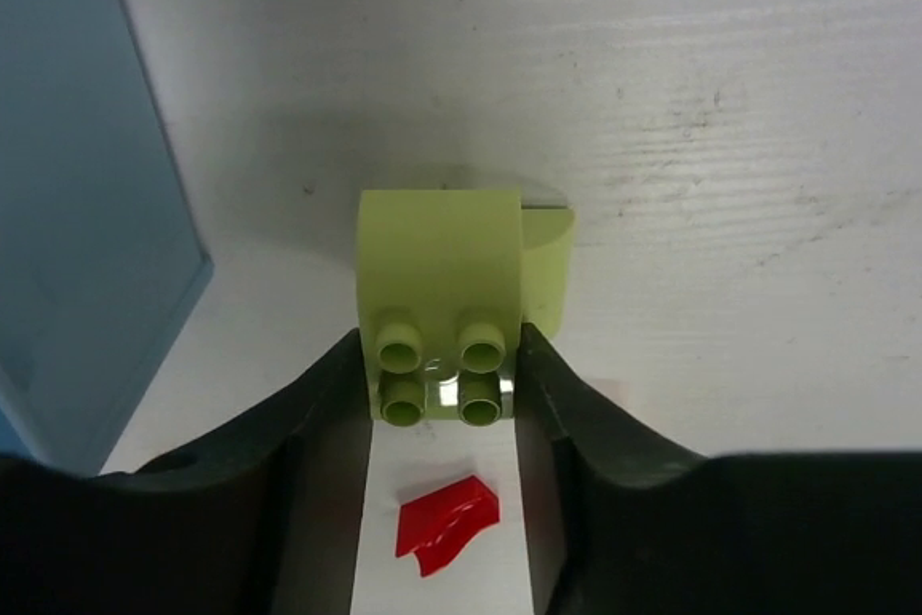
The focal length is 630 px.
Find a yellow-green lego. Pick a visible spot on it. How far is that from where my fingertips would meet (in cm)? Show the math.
Where the fingertips would meet: at (445, 340), depth ≈ 14.9 cm
Yellow-green lego: at (459, 265), depth ≈ 12.1 cm
Ahead = object depth - fingertip depth = 12.1 - 14.9 = -2.8 cm
Right of the fingertips ≈ 0.4 cm
Down from the fingertips ≈ -1.8 cm
Distance = sqrt(ahead^2 + right^2 + down^2) = sqrt((-2.8)^2 + 0.4^2 + (-1.8)^2) = 3.4 cm
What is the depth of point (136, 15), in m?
0.13
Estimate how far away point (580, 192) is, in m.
0.15
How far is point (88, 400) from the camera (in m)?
0.11
